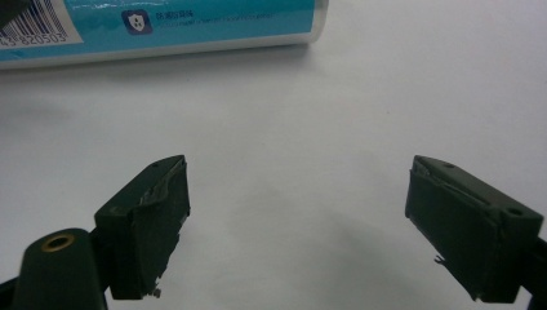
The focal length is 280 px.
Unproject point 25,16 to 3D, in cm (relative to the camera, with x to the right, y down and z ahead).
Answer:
(-11.8, -6.6, 13.3)

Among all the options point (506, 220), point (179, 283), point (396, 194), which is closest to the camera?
point (506, 220)

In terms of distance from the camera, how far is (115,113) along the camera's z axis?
149 mm

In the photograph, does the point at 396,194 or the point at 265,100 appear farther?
the point at 265,100

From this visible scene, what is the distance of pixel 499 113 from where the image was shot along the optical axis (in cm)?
16.5

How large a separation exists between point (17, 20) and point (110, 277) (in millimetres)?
142

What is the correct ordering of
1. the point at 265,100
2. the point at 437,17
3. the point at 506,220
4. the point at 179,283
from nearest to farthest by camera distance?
1. the point at 506,220
2. the point at 179,283
3. the point at 265,100
4. the point at 437,17

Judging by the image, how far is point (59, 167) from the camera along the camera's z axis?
13.3 centimetres

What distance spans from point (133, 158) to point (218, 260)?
2.59 inches

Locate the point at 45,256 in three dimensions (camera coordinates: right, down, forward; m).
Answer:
(-0.048, 0.021, 0.058)

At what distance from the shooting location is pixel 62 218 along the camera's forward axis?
0.398 ft

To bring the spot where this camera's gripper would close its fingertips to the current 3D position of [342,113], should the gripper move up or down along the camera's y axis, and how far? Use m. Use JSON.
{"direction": "up", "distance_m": 0.030}

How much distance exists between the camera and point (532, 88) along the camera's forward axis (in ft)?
0.581

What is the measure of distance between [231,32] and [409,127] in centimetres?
11.2

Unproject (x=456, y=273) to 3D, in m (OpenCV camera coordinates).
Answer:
(0.048, 0.031, 0.073)

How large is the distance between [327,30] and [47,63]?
170 mm

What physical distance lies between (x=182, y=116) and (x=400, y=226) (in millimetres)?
121

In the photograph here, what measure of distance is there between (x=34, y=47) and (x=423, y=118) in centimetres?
21.2

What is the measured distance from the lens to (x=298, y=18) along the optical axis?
15.5 centimetres

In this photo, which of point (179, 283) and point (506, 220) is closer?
point (506, 220)

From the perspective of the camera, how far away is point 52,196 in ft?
0.412

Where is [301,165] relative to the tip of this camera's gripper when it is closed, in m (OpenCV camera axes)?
(0.005, -0.001, 0.027)

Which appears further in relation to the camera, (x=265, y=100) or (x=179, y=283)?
(x=265, y=100)

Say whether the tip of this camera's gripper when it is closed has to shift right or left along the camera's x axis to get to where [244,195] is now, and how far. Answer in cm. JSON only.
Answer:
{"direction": "left", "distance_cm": 2.2}

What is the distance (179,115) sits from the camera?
0.151m

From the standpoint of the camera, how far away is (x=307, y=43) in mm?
184

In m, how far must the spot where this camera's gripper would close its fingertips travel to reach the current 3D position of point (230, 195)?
0.036
